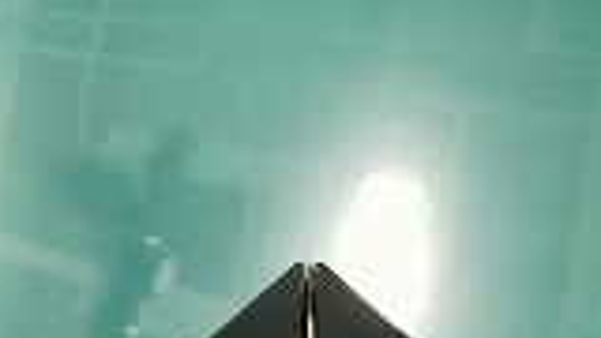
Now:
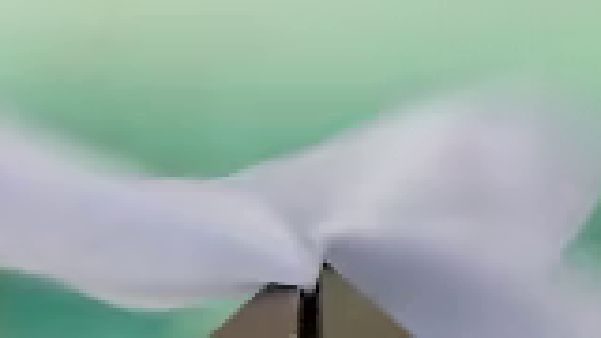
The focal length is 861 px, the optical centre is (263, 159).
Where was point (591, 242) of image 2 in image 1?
out of view
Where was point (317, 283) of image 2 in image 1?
on the gripper
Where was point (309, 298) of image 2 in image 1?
on the gripper
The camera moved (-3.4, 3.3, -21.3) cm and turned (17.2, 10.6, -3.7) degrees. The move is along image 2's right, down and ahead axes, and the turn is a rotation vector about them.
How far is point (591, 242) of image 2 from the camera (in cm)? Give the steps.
Match in image 1: out of view, so can't triangulate
Depth ≈ 58.8 cm
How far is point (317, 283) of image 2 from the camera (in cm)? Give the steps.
Match in image 1: it moves with the camera, so can't triangulate
Depth ≈ 15.4 cm
